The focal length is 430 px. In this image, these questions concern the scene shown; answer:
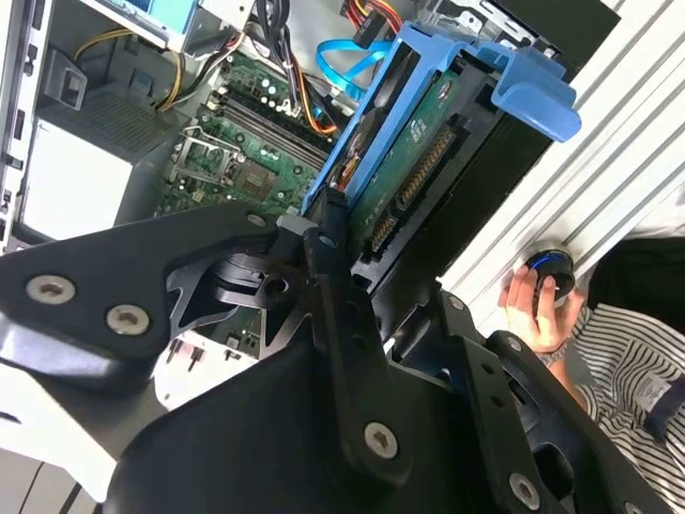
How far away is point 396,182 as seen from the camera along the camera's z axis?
0.415 feet

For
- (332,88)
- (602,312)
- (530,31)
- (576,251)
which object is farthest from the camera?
(602,312)

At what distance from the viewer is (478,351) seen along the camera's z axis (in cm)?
9.8

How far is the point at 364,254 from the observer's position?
5.09 inches

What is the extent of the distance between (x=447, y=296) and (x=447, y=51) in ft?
0.234

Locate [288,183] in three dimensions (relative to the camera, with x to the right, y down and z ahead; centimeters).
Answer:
(-6.3, -8.6, 51.3)

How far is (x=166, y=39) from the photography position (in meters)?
0.301

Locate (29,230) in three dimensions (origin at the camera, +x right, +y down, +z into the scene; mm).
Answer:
(-294, -23, 397)

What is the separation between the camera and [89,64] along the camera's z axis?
0.423m

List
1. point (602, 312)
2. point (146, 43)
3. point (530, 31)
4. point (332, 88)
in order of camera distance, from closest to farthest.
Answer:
1. point (530, 31)
2. point (332, 88)
3. point (146, 43)
4. point (602, 312)

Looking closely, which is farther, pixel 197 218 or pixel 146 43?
pixel 146 43

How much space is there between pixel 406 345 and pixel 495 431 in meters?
0.050

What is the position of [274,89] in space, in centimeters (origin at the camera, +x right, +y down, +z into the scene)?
(-7.0, -17.5, 44.9)

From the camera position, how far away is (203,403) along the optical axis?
0.210 feet

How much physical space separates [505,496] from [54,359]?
70 mm

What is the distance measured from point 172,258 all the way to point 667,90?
1.874 feet

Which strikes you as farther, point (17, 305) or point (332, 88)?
point (332, 88)

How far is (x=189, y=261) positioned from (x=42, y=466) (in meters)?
1.605

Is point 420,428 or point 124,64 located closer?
point 420,428

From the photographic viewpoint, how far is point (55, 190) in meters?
0.374

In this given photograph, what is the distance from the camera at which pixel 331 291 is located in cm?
9.2

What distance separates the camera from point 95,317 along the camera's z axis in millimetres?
65

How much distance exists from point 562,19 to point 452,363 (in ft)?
0.914
